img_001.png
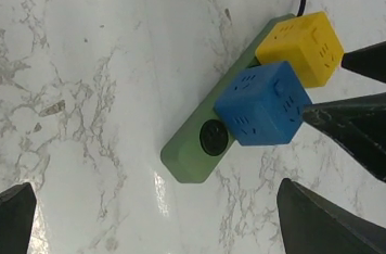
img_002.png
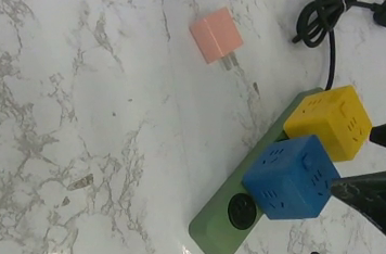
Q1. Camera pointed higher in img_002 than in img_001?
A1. yes

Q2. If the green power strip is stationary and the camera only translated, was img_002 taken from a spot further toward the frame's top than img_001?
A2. yes

